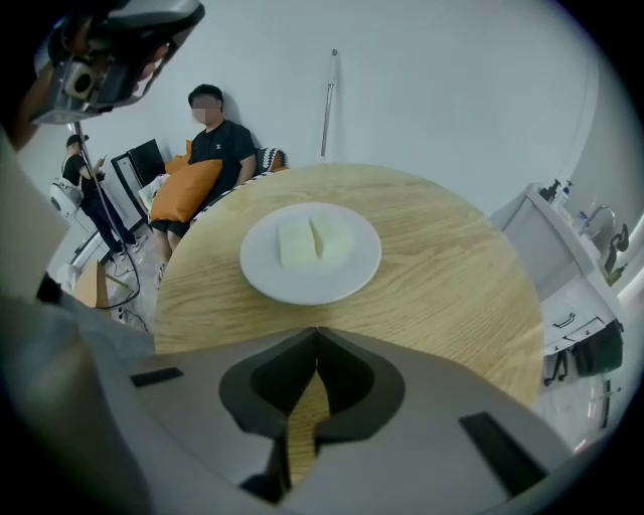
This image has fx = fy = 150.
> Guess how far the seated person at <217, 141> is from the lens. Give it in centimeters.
70.6 cm
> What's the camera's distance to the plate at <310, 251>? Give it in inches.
5.8 in
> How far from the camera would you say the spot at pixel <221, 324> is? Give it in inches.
4.4 in
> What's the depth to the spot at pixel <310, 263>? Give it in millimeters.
146 mm
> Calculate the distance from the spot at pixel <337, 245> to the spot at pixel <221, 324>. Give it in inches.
5.1 in
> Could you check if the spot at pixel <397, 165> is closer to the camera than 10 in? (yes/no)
no
